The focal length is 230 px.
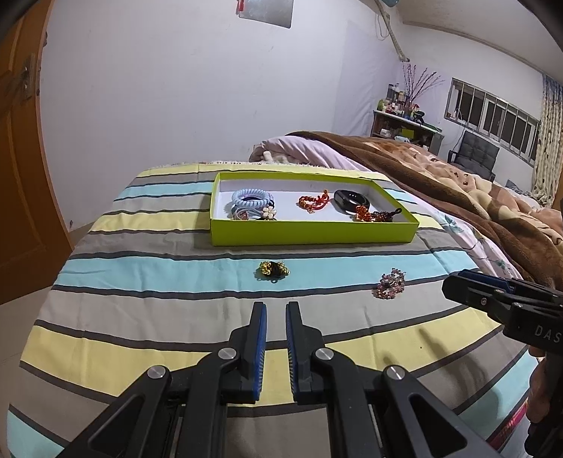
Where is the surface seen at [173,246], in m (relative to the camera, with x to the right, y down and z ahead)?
(-0.123, 0.018, 0.242)

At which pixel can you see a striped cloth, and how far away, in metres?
[138,317], 0.160 metres

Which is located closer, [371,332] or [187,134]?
[371,332]

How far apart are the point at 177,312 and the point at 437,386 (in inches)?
9.24

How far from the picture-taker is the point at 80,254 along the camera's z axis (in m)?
0.204

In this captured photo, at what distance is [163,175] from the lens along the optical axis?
0.415 metres

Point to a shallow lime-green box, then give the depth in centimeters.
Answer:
(311,231), 25.9 centimeters

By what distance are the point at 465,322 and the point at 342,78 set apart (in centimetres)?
208.4

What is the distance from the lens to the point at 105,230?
9.83 inches

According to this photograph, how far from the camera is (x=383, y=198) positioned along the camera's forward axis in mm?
376

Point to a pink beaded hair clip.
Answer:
(391, 283)

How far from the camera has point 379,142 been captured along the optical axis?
39.54 inches

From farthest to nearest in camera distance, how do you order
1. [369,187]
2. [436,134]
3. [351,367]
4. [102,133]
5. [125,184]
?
[436,134] > [125,184] > [102,133] > [369,187] > [351,367]

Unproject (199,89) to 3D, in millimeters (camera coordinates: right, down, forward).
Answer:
(-447, -790, 1065)

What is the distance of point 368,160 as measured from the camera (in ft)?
2.390

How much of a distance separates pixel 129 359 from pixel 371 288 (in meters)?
0.234

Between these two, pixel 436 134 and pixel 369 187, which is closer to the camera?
pixel 369 187

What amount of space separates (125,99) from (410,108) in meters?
2.689

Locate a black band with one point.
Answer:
(351,200)

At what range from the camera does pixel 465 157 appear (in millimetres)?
1778

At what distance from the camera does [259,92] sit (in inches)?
51.29
